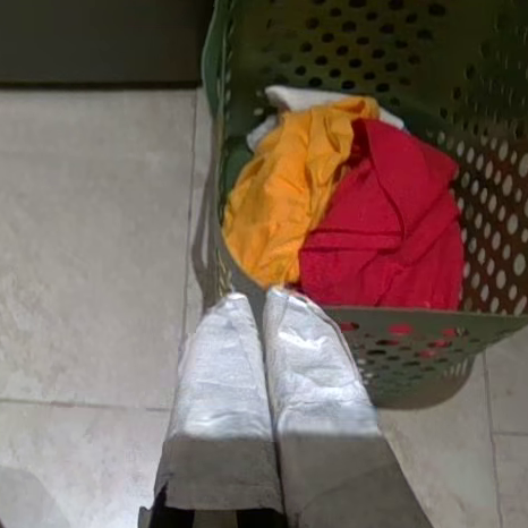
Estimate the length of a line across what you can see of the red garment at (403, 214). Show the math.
Real span: about 12.5 cm
Endpoints: (327, 211), (458, 217)
Apparent span = sqrt((458 - 327)^2 + (217 - 211)^2) = 131 px
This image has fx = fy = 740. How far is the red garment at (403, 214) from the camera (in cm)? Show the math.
Distance = focal length * real span / apparent span = 740 * 12.5 / 131 = 70.6 cm
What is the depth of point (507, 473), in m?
0.775
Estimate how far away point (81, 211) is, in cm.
84.4
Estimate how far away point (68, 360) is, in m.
0.778
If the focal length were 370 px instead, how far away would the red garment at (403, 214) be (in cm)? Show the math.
Distance = focal length * real span / apparent span = 370 * 12.5 / 131 = 35.3 cm
